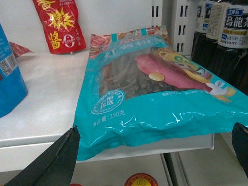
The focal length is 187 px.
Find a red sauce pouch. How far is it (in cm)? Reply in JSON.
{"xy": [58, 19], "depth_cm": 43.8}
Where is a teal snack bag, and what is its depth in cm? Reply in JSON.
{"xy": [161, 93], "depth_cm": 21.2}
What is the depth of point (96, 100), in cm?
23.5
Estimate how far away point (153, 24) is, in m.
0.507
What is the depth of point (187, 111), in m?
0.192
